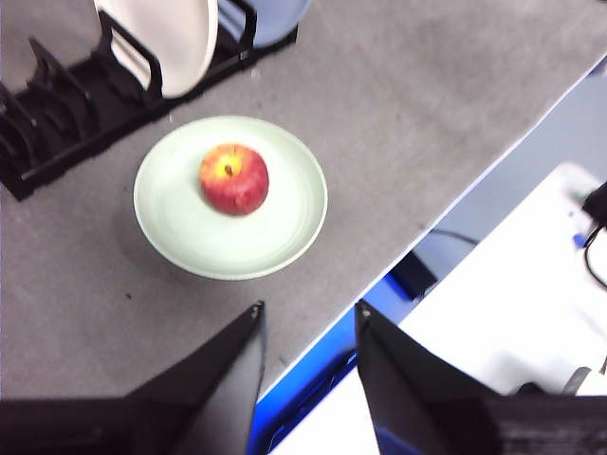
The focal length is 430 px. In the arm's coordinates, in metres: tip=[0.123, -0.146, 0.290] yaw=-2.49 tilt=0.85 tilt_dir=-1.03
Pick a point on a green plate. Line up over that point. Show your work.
Green plate: pixel (211, 244)
Where the gripper would land: (269, 409)
Gap right in the picture ≈ -0.066 m
Gap up in the picture ≈ 0.157 m
Picture right, in the arm's axes = (cos(yaw), sin(yaw)) = (cos(-2.49), sin(-2.49)) = (-0.795, -0.606)
Picture up, in the arm's axes = (-sin(yaw), cos(yaw)) = (0.606, -0.795)
Move = gap right * picture right + gap up * picture up = -0.066 * (-0.795, -0.606) + 0.157 * (0.606, -0.795) = (0.148, -0.085) m
Target = tip + move = (0.123, -0.146) + (0.148, -0.085) = (0.271, -0.231) m
Distance to move = sqrt(0.148^2 + (-0.085)^2) = 0.171 m
Lined up already (within 0.02 m)? 0.171 >= 0.02, so no
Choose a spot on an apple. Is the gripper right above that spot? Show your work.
Apple: pixel (234, 184)
Where the gripper would land: (269, 409)
Gap right in the picture ≈ -0.044 m
Gap up in the picture ≈ 0.197 m
Picture right, in the arm's axes = (cos(yaw), sin(yaw)) = (cos(-2.49), sin(-2.49)) = (-0.795, -0.606)
Picture up, in the arm's axes = (-sin(yaw), cos(yaw)) = (0.606, -0.795)
Move = gap right * picture right + gap up * picture up = -0.044 * (-0.795, -0.606) + 0.197 * (0.606, -0.795) = (0.154, -0.130) m
Target = tip + move = (0.123, -0.146) + (0.154, -0.130) = (0.277, -0.276) m
Distance to move = sqrt(0.154^2 + (-0.130)^2) = 0.202 m
Lined up (within 0.02 m)? 0.202 >= 0.02, so no
